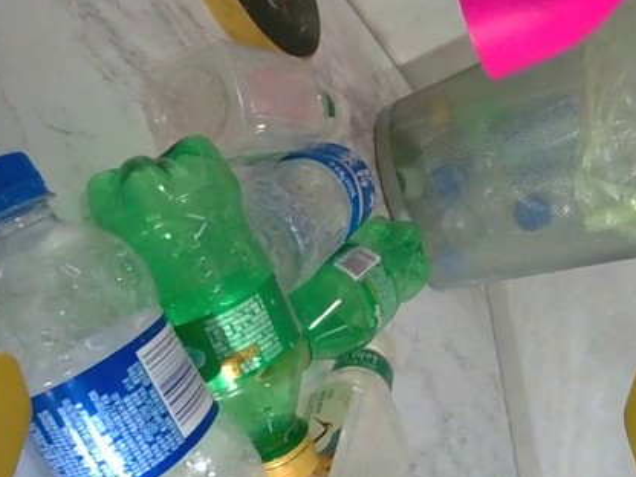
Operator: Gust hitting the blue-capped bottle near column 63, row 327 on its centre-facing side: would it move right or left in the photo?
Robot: left
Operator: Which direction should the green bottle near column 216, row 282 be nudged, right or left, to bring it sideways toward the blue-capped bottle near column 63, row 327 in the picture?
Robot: left
